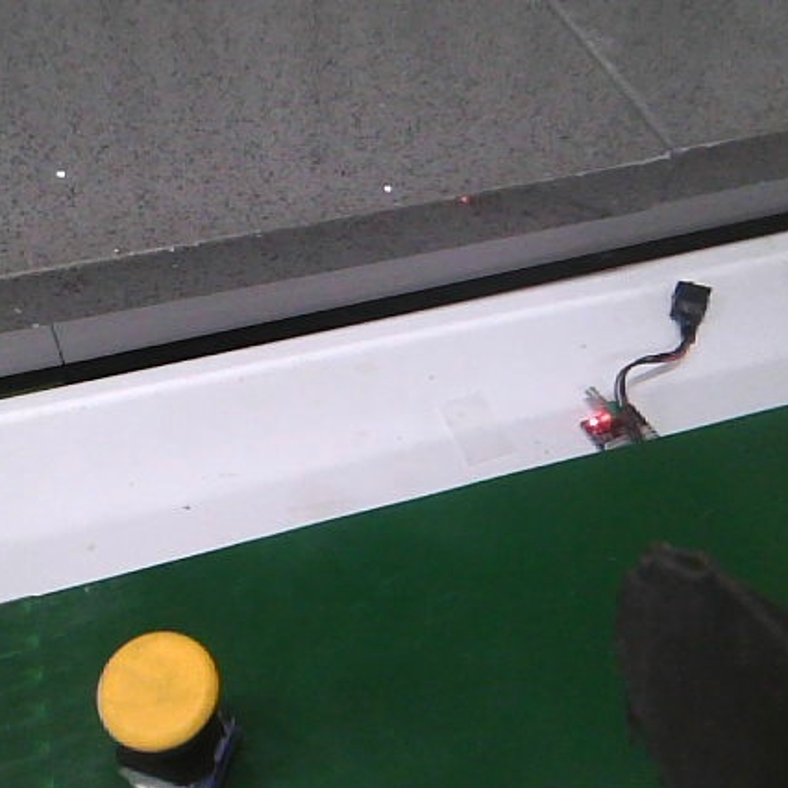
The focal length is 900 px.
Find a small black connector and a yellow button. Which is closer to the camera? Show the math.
Small black connector: at (689, 300), depth ≈ 57.2 cm
Yellow button: at (160, 683), depth ≈ 27.6 cm
Depths: 27.6 < 57.2
Answer: yellow button
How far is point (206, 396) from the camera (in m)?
0.543
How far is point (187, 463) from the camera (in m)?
0.512
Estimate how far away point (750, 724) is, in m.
0.079
